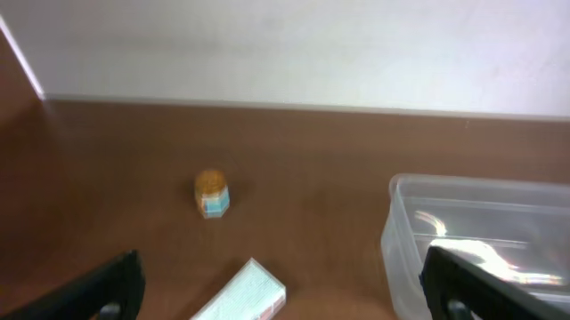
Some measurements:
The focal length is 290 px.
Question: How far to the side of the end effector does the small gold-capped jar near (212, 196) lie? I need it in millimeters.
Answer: left 95 millimeters

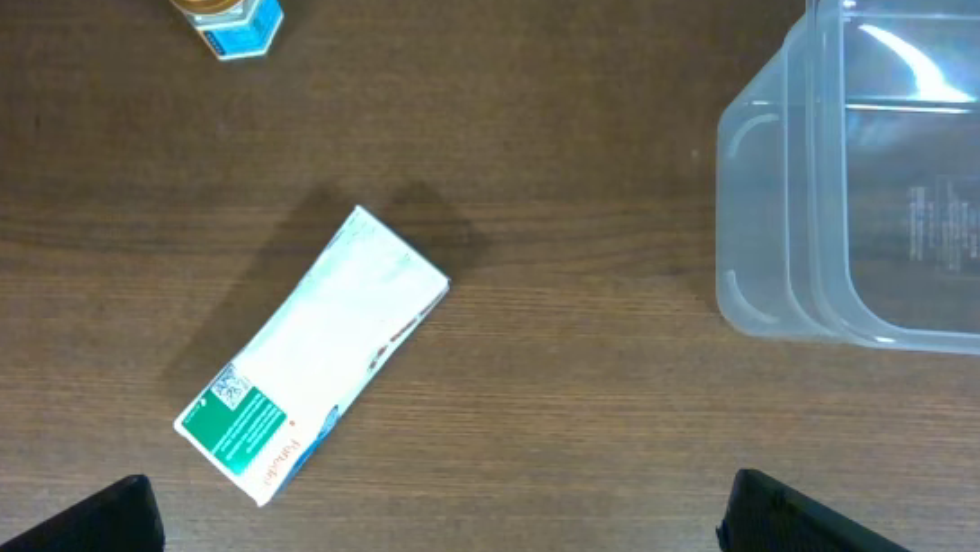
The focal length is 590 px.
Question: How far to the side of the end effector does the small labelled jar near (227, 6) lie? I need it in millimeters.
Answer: left 94 millimeters

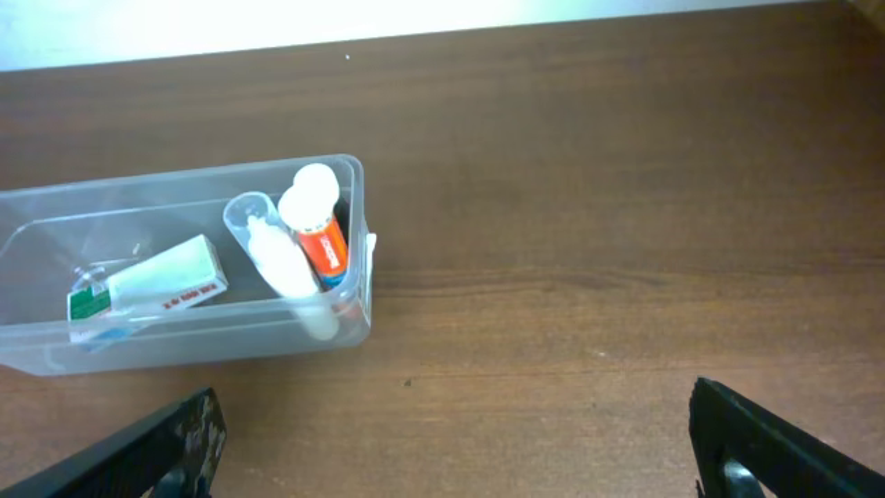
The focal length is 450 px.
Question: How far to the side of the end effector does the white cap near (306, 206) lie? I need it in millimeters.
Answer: left 83 millimeters

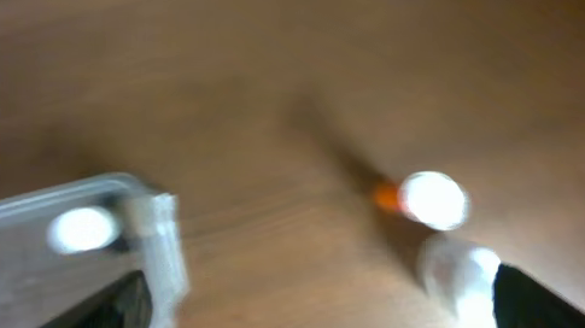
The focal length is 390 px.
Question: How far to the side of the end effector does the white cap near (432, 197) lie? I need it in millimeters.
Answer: right 84 millimeters

